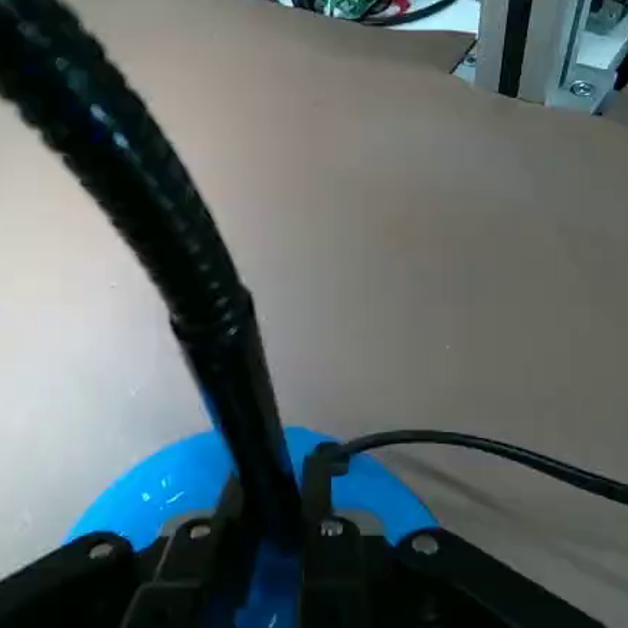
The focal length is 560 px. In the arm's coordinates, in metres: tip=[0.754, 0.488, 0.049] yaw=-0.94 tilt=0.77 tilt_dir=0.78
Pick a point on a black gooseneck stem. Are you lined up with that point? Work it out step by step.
Black gooseneck stem: pixel (213, 311)
Going straight down, the gripper lands at: (285, 480)
Gap right in the picture: about 0.009 m (measured parallel to the ground, though from here the point appears left of the landing spot)
Gap up in the picture: about -0.008 m (measured parallel to the ground, though from here the point appears above the landing spot)
Picture right, in the arm's axes = (cos(yaw), sin(yaw)) = (cos(-0.94), sin(-0.94)) = (0.590, -0.808)
Picture up, in the arm's axes = (-sin(yaw), cos(yaw)) = (0.808, 0.590)
Move = gap right * picture right + gap up * picture up = 0.009 * (0.590, -0.808) + (-0.008) * (0.808, 0.590) = (-0.001, -0.012) m
Goal = tip + move = (0.754, 0.488) + (-0.001, -0.012) = (0.753, 0.476) m
Distance to move = sqrt((-0.001)^2 + (-0.012)^2) = 0.012 m
Lined up (within 0.02 m)? 0.012 < 0.02, so yes
